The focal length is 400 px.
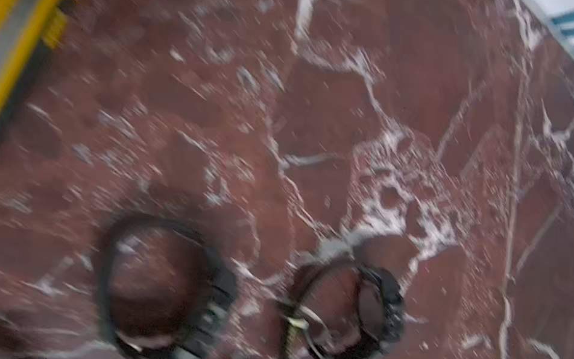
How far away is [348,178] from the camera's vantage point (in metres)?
0.323

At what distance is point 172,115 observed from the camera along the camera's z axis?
250 millimetres

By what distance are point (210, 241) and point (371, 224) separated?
141 millimetres

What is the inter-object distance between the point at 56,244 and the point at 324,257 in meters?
0.182

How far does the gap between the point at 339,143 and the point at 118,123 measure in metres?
0.162

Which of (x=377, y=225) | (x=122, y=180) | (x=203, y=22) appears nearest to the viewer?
(x=122, y=180)

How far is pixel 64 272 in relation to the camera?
0.712 feet

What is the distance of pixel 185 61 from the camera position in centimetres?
25.5

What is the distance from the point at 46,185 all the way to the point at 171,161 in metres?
0.068

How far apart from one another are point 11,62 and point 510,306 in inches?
19.19

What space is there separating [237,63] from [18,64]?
0.410ft

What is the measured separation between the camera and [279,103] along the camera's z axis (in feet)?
0.954

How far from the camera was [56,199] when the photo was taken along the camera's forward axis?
216mm

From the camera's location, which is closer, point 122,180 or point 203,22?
point 122,180

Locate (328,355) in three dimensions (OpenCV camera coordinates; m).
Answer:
(0.030, 0.120, 0.288)

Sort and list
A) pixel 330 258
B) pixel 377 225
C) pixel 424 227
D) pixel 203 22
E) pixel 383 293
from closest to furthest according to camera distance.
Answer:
pixel 203 22 < pixel 383 293 < pixel 330 258 < pixel 377 225 < pixel 424 227

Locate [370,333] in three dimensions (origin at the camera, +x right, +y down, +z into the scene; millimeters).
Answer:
(63, 109, 301)

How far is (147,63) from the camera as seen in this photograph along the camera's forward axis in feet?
0.797

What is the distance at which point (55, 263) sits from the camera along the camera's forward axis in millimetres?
215

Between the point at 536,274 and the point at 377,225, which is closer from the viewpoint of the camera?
the point at 377,225

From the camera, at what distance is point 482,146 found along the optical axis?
0.415 m

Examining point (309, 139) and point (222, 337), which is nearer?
point (222, 337)

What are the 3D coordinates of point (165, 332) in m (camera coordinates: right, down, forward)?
(-0.075, 0.089, 0.245)
